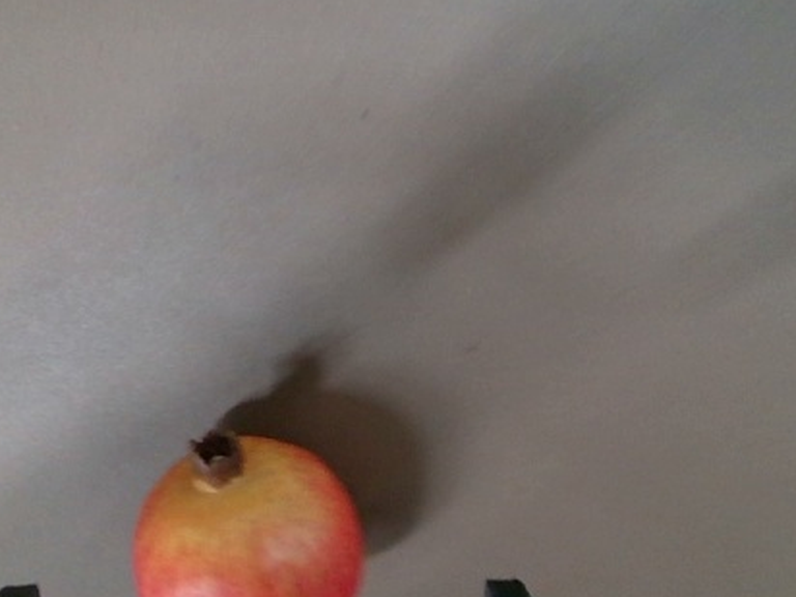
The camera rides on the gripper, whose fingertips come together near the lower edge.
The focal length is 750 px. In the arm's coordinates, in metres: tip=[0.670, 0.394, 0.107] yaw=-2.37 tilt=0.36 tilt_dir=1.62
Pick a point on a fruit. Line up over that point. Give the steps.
Fruit: at (250, 563)
Going straight down, the gripper lands at: (350, 386)
Error right in the picture ≈ -0.017 m
Error up in the picture ≈ -0.028 m
Picture right, in the arm's axes = (cos(yaw), sin(yaw)) = (cos(-2.37), sin(-2.37)) = (-0.717, -0.697)
Picture up, in the arm's axes = (-sin(yaw), cos(yaw)) = (0.697, -0.717)
Move = error right × picture right + error up × picture up = -0.017 × (-0.717, -0.697) + (-0.028) × (0.697, -0.717) = (-0.007, 0.032) m
New position = tip + move = (0.670, 0.394) + (-0.007, 0.032) = (0.663, 0.426) m
Length of the move = √((-0.007)² + 0.032²) = 0.033 m
Lined up to begin with (within 0.02 m)? 0.033 ≥ 0.02, so no
